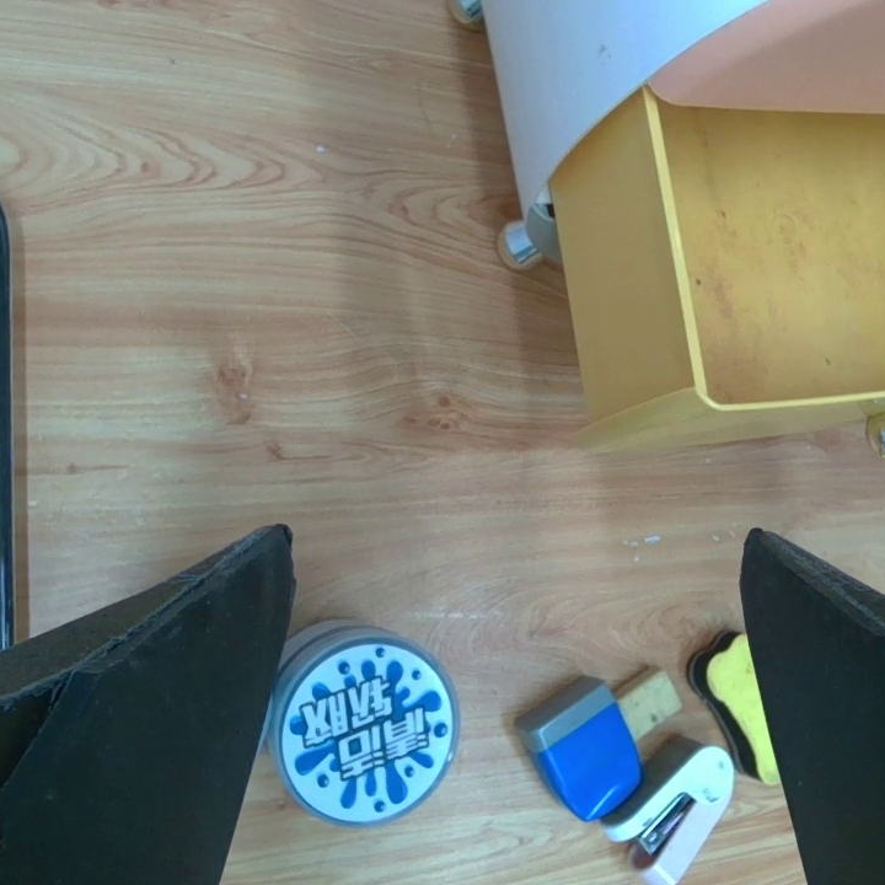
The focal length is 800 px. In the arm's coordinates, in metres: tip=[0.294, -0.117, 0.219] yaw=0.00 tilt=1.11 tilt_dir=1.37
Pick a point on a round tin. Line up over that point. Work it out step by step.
Round tin: at (369, 723)
Going straight down, the gripper lands at: (330, 579)
Error right in the image ~ 0.005 m
Error up in the image ~ -0.050 m
Image right, in the arm's axes = (cos(yaw), sin(yaw)) = (cos(0.00), sin(0.00)) = (1.000, 0.000)
Image up, in the arm's axes = (-sin(yaw), cos(yaw)) = (0.000, 1.000)
Move = error right * image right + error up * image up = 0.005 * (1.000, 0.000) + (-0.050) * (0.000, 1.000) = (0.005, -0.050) m
Goal = tip + move = (0.294, -0.117) + (0.005, -0.050) = (0.299, -0.167) m
Distance to move = sqrt(0.005**2 + (-0.050)**2) = 0.050 m
Already lined up (within 0.02 m)? 0.050 >= 0.02, so no
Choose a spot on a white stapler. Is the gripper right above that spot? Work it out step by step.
White stapler: at (674, 810)
Going straight down, the gripper lands at: (330, 579)
Error right in the image ~ 0.158 m
Error up in the image ~ -0.101 m
Image right, in the arm's axes = (cos(yaw), sin(yaw)) = (cos(0.00), sin(0.00)) = (1.000, 0.000)
Image up, in the arm's axes = (-sin(yaw), cos(yaw)) = (0.000, 1.000)
Move = error right * image right + error up * image up = 0.158 * (1.000, 0.000) + (-0.101) * (0.000, 1.000) = (0.158, -0.101) m
Goal = tip + move = (0.294, -0.117) + (0.158, -0.101) = (0.452, -0.218) m
Distance to move = sqrt(0.158**2 + (-0.101)**2) = 0.188 m
Lined up (within 0.02 m)? 0.188 >= 0.02, so no
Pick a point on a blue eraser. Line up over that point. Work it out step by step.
Blue eraser: at (583, 747)
Going straight down, the gripper lands at: (330, 579)
Error right in the image ~ 0.110 m
Error up in the image ~ -0.071 m
Image right, in the arm's axes = (cos(yaw), sin(yaw)) = (cos(0.00), sin(0.00)) = (1.000, 0.000)
Image up, in the arm's axes = (-sin(yaw), cos(yaw)) = (0.000, 1.000)
Move = error right * image right + error up * image up = 0.110 * (1.000, 0.000) + (-0.071) * (0.000, 1.000) = (0.110, -0.071) m
Goal = tip + move = (0.294, -0.117) + (0.110, -0.071) = (0.404, -0.188) m
Distance to move = sqrt(0.110**2 + (-0.071)**2) = 0.131 m
Already lined up (within 0.02 m)? 0.131 >= 0.02, so no
